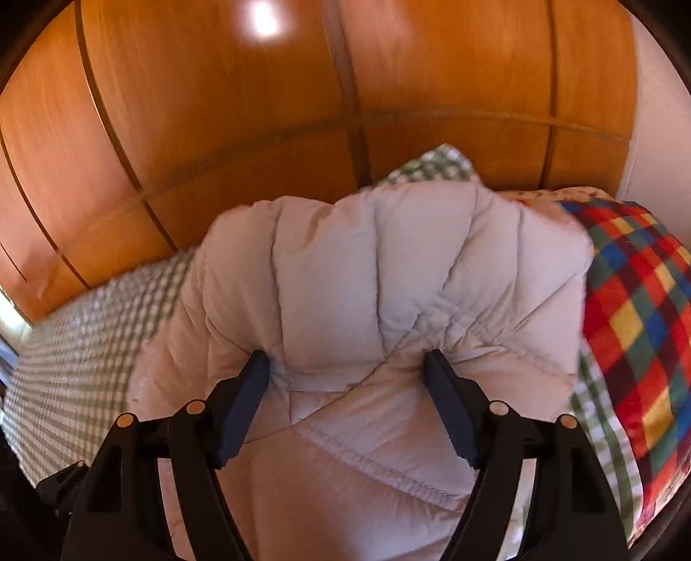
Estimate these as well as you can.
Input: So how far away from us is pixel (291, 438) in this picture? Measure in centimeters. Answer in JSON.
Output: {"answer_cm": 9.1}
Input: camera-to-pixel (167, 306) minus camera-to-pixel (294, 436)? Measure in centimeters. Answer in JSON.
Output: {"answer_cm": 25.5}
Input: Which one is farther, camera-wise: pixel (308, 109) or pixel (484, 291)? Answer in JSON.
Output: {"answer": "pixel (308, 109)"}
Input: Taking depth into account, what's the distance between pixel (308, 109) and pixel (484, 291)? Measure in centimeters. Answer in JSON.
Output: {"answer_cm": 28.8}
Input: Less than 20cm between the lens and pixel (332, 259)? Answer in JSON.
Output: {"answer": true}
